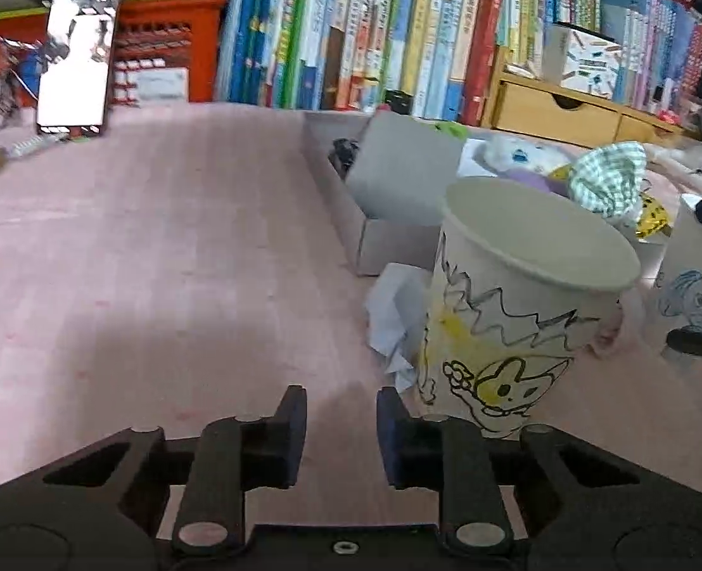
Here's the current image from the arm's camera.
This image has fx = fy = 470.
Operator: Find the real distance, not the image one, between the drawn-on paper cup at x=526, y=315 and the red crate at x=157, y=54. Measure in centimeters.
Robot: It comes to 48.2cm.
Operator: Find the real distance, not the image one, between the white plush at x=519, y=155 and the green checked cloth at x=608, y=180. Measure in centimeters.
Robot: It comes to 11.9cm.
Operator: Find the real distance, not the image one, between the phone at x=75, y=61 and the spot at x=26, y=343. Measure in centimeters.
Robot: It comes to 33.4cm.
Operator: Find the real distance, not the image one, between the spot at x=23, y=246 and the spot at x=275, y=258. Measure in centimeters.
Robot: It comes to 15.6cm.
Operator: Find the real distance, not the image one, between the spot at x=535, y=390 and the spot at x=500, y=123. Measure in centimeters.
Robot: It comes to 53.8cm.
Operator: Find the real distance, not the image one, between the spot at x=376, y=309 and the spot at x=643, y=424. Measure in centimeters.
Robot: It comes to 14.7cm.
